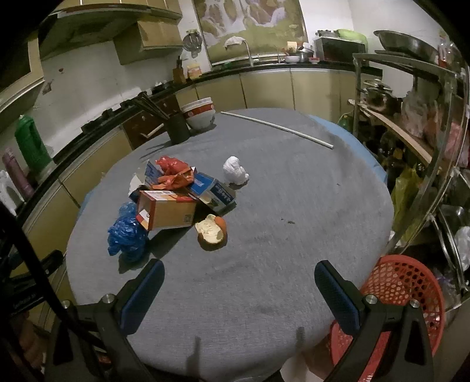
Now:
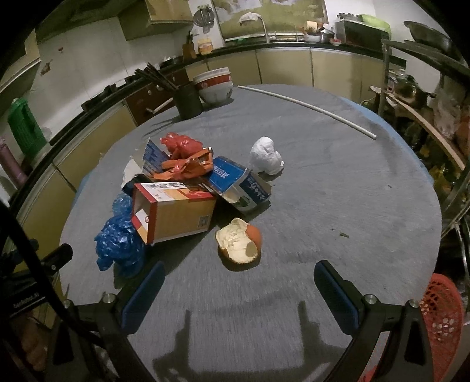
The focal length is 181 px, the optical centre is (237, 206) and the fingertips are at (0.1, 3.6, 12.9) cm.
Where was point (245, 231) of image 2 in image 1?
[215, 222]
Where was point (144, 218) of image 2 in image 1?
[146, 214]
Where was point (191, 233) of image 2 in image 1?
[179, 226]
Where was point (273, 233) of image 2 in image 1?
[237, 225]
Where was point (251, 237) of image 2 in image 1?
[219, 226]
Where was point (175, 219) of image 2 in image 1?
[167, 215]
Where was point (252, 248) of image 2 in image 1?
[220, 233]
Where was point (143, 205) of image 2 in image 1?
[145, 206]
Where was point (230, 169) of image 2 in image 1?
[204, 180]
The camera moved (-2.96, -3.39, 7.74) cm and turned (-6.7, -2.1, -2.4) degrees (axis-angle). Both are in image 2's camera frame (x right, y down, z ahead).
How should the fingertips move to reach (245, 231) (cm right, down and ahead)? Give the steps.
In image 1: (215, 222)
Lens distortion: small
With the camera's turn undone = (215, 222) rotated by (6.7, 2.1, 2.4) degrees = (222, 200)
Shift in y = 200 - 231 = -31 px
Pixels from centre = 200 - 206 = -6 px
Depth = (focal length × move down - pixels from centre × move ahead) / shift = (181 × (-3.39) - (-6) × 7.74) / (-31) = (-613.59 - (-46.44)) / (-31) = -567.15 / (-31) = 18.3 cm
Right of the camera = (x - centre x) × depth / focal length = (245 - 237) × 18.3 / 181 = 0.8 cm
Down from the camera = (y - centre y) × depth / focal length = (231 - 206) × 18.3 / 181 = 2.5 cm
From the fingertips = (right, down, depth) - fingertips = (0.8, 2.5, 18.3) - (0.1, 3.6, 12.9) = (0.7, -1.1, 5.4) cm
Between the fingers? no
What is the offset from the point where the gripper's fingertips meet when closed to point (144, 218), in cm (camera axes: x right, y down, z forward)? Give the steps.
In image 1: (146, 214)
Lens distortion: small
With the camera's turn undone = (146, 214) rotated by (6.7, 2.1, 2.4) degrees = (154, 189)
Shift in y = 189 - 218 = -29 px
Pixels from centre = 189 - 206 = -17 px
Depth = (focal length × move down - pixels from centre × move ahead) / shift = (181 × (-3.39) - (-17) × 7.74) / (-29) = (-613.59 - (-131.58)) / (-29) = -482.01 / (-29) = 16.6 cm
Right of the camera ≈ -9.4 cm
Down from the camera ≈ 1.2 cm
From the fingertips = (right, down, depth) - fingertips = (-9.4, 1.2, 16.6) - (0.1, 3.6, 12.9) = (-9.5, -2.4, 3.7) cm
Between the fingers? no
